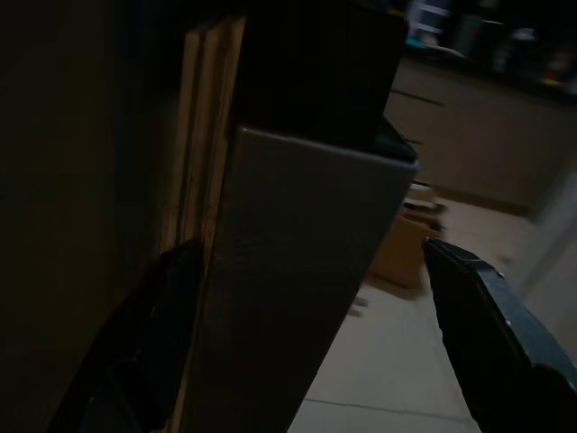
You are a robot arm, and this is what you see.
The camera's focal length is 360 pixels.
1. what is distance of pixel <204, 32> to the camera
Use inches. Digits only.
3.1
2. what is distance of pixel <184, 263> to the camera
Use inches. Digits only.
3.5
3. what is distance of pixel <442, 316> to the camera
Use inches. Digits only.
3.8
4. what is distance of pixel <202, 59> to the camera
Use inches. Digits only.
3.2
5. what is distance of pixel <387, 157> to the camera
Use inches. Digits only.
3.3
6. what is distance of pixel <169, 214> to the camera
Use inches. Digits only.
4.2
